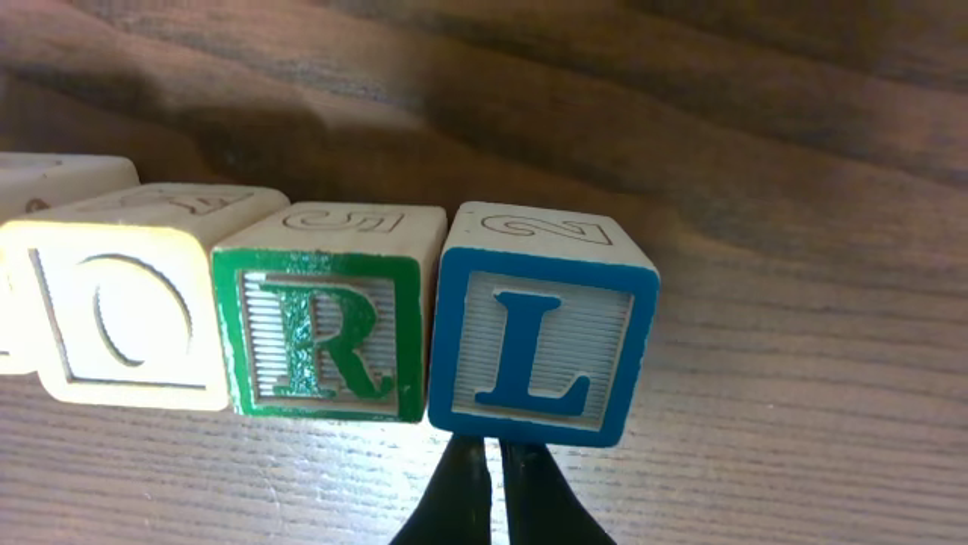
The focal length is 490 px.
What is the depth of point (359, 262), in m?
0.066
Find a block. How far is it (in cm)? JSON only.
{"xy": [549, 279], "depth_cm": 6.5}
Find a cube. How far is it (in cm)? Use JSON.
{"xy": [324, 273], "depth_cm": 6.7}
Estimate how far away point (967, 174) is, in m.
0.088
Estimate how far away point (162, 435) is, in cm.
11.5
